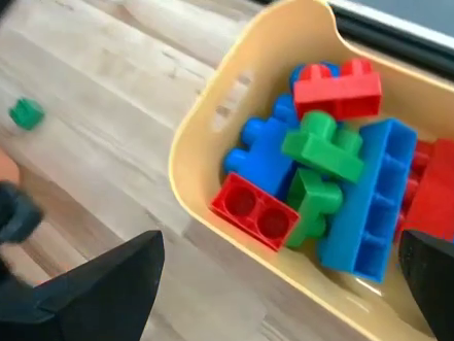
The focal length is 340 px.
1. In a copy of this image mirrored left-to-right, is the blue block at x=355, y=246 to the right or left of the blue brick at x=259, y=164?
Left
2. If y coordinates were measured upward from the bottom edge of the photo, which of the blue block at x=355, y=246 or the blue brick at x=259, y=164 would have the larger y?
The blue brick
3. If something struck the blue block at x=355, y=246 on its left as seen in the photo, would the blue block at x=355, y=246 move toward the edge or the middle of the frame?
The edge
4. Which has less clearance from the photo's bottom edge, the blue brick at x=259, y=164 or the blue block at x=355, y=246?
The blue block
